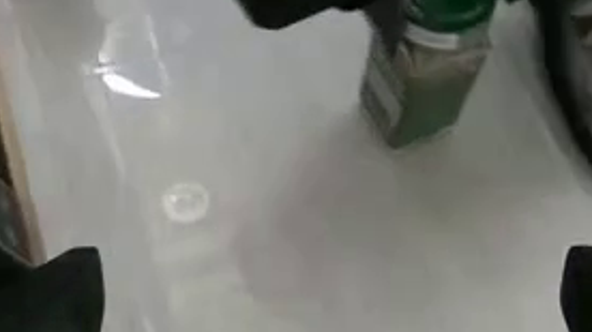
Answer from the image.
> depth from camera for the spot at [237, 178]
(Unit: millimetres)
~376 mm.
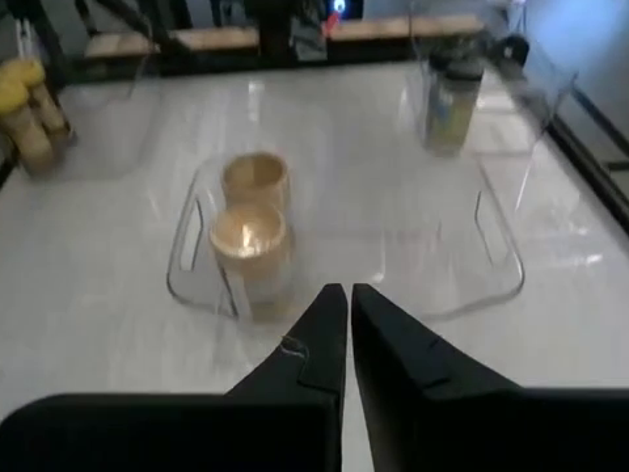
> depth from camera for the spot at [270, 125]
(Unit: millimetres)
~656 mm.
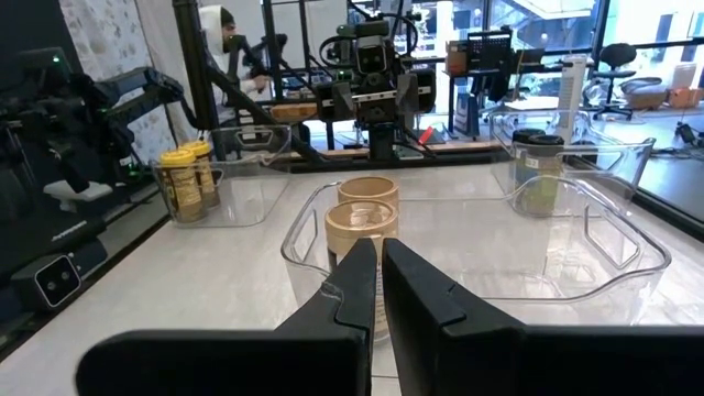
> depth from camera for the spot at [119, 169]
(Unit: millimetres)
~884 mm.
